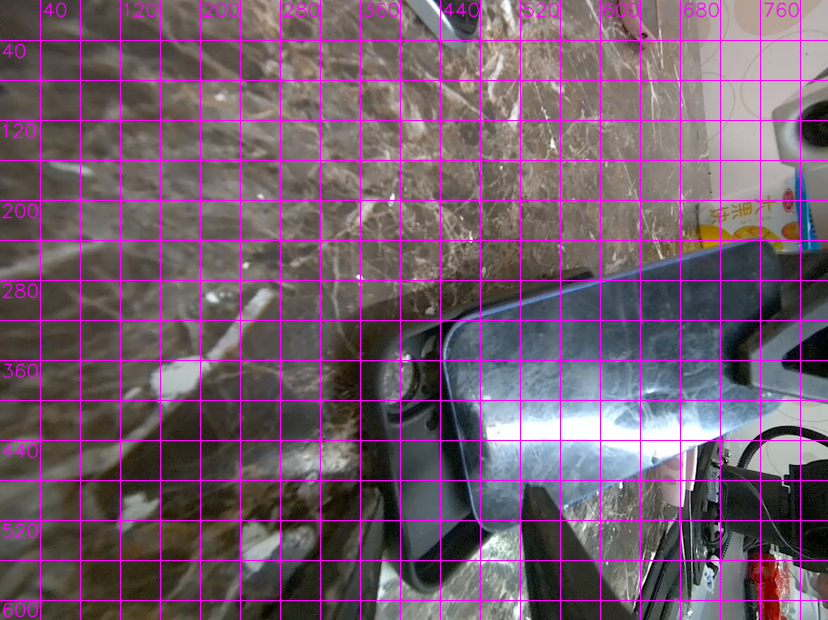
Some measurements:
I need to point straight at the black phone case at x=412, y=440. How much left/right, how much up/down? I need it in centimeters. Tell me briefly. Correction is 1.1cm to the left and 0.7cm up.
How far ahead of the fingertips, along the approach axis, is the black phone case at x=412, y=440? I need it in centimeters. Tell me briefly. 1.7cm forward.
